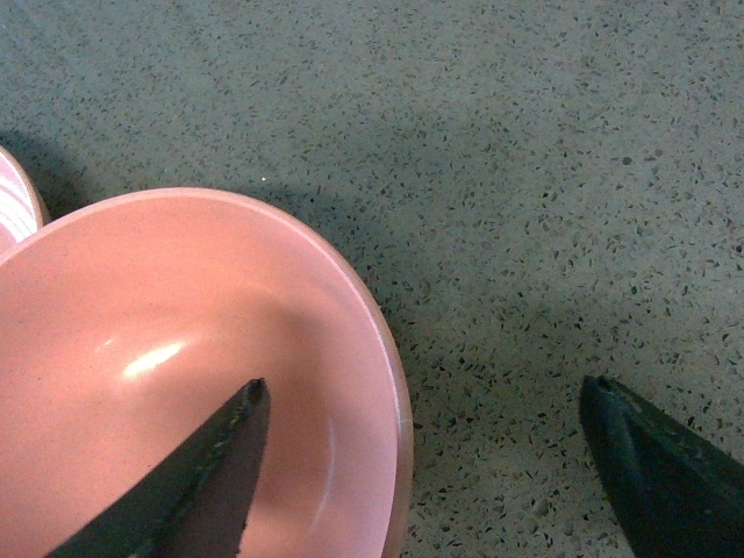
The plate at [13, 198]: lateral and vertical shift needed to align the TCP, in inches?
left: 6.1 inches, then up: 0.2 inches
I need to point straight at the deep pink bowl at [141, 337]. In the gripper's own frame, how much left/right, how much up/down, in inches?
left: 3.4 inches, then down: 0.9 inches
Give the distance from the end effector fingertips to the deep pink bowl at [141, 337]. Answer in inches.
around 4.0 inches
